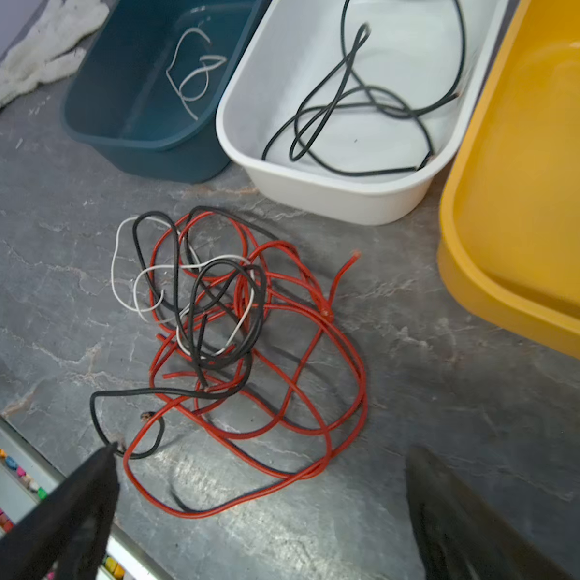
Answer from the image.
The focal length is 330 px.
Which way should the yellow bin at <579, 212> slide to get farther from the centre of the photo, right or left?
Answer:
Right
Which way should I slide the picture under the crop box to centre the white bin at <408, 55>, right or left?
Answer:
Left
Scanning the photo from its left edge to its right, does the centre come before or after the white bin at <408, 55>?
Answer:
Before
